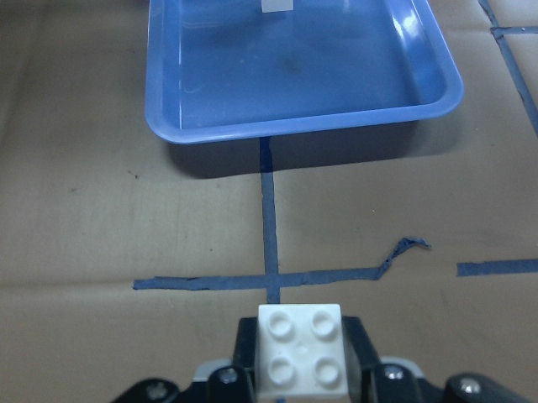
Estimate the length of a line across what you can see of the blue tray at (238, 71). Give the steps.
Real span ≈ 26.0 cm
Edge pixels: (147, 71), (457, 71)
Span in pixels = 457 − 147 = 310 px
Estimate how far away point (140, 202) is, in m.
0.31
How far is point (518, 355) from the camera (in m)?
0.26
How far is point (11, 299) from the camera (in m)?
0.28
